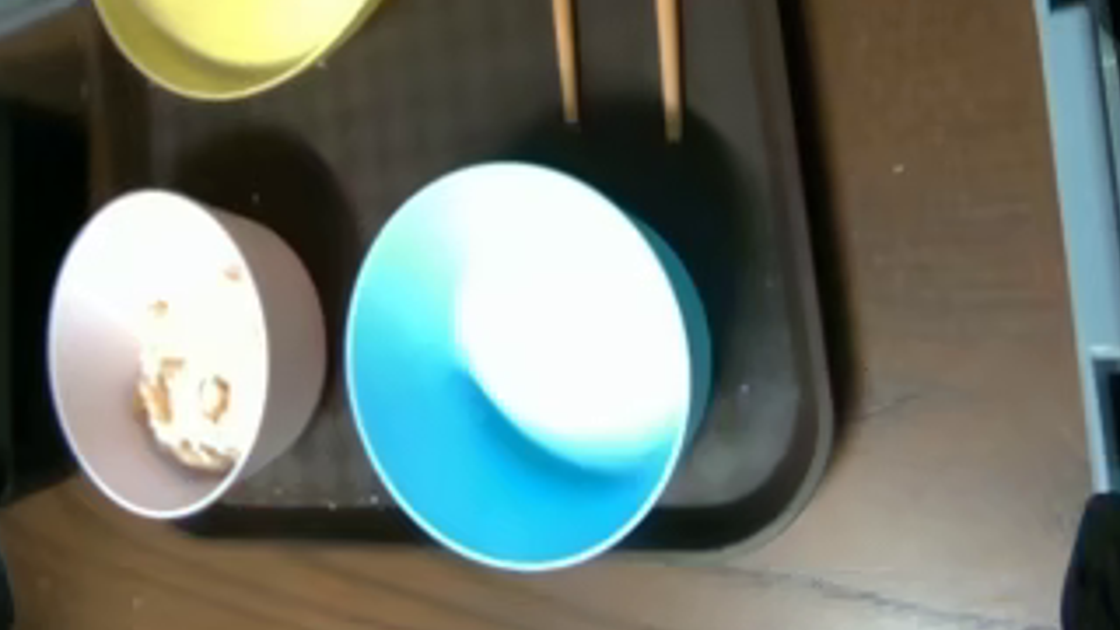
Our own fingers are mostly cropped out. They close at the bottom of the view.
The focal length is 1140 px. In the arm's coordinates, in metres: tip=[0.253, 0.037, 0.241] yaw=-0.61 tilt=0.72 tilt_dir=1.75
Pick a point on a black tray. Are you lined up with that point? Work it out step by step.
Black tray: pixel (428, 99)
Going straight down, the gripper lands at: (1008, 360)
Offset right in the picture ~ -0.193 m
Offset up in the picture ~ 0.082 m
Picture right, in the arm's axes = (cos(yaw), sin(yaw)) = (cos(-0.61), sin(-0.61)) = (0.820, -0.573)
Picture up, in the arm's axes = (-sin(yaw), cos(yaw)) = (0.573, 0.820)
Move = offset right * picture right + offset up * picture up = -0.193 * (0.820, -0.573) + 0.082 * (0.573, 0.820) = (-0.111, 0.178) m
Target = tip + move = (0.253, 0.037) + (-0.111, 0.178) = (0.142, 0.215) m
Distance to move = sqrt((-0.111)**2 + 0.178**2) = 0.210 m
Lined up (within 0.02 m)? 0.210 >= 0.02, so no
